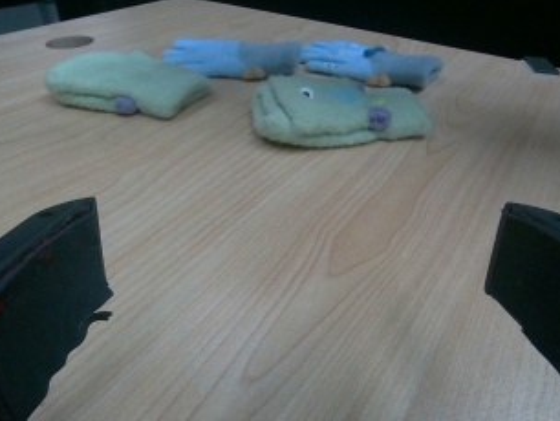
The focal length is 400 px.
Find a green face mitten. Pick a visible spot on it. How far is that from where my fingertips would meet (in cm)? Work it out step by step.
Where the fingertips would meet: pixel (291, 228), depth ~ 11.4 cm
Green face mitten: pixel (121, 83), depth ~ 29.1 cm
Forward = object depth - fingertip depth = 29.1 - 11.4 = 17.7 cm
Right of the fingertips ~ -11.0 cm
Down from the fingertips ~ -9.4 cm
Straight-line distance = sqrt(forward**2 + right**2 + down**2) = sqrt(17.7**2 + (-11.0)**2 + (-9.4)**2) = 22.9 cm
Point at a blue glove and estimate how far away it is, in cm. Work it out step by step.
Position in the image: (229, 59)
Opposite edges: (163, 55), (297, 61)
Apparent span = sqrt((297 - 163)**2 + (61 - 55)**2) = 134 px
True span ~ 12.9 cm
Depth = focal length * true span / apparent span = 400 * 12.9 / 134 = 38.5 cm
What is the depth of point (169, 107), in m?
0.281
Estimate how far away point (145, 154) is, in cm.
24.6
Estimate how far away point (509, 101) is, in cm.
32.3
